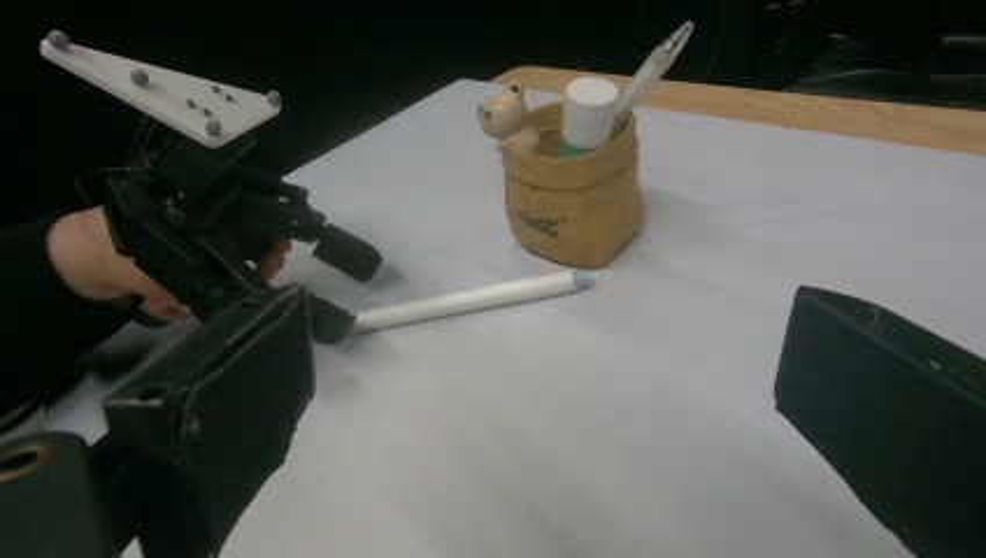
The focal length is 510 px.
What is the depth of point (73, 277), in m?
0.282
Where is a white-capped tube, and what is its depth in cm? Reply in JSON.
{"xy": [559, 284], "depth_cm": 28.8}
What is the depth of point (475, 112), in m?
0.539
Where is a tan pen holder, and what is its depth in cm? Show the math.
Location: (573, 196)
Endpoints: (504, 189), (634, 181)
Span in the image = √((634 − 504)² + (189 − 181)²) = 130 px
True span ≈ 7.5 cm
Depth = focal length × true span / span in the image = 510 × 7.5 / 130 = 29.4 cm
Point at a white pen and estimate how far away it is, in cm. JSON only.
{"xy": [661, 56], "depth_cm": 25.3}
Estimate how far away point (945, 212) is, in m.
0.269
